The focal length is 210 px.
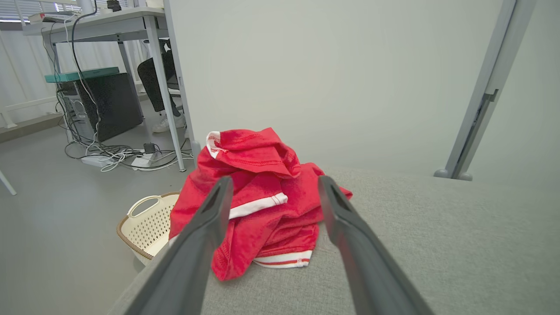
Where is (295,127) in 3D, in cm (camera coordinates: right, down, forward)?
(5.4, -14.9, 79.0)

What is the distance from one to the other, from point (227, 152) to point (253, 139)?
0.118 feet

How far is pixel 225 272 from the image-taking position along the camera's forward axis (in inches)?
8.75

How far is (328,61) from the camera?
66.3cm

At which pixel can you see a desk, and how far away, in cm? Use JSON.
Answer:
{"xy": [87, 24], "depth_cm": 91.8}

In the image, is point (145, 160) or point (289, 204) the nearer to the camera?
point (289, 204)

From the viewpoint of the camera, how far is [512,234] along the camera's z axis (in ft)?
0.886

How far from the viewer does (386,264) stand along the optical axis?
6.2 cm

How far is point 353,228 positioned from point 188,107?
3.108ft

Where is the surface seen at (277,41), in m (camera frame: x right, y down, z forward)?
(-0.011, -0.401, 0.677)

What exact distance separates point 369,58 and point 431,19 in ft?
0.569

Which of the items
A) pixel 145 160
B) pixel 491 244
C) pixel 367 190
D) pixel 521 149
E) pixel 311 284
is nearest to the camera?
pixel 311 284

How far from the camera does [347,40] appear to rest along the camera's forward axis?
624mm

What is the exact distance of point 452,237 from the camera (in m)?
0.270

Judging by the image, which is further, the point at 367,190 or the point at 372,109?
the point at 372,109

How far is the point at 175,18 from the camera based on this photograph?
73.0 centimetres

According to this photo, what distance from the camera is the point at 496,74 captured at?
55.4cm

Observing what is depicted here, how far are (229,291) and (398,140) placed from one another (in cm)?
69.2
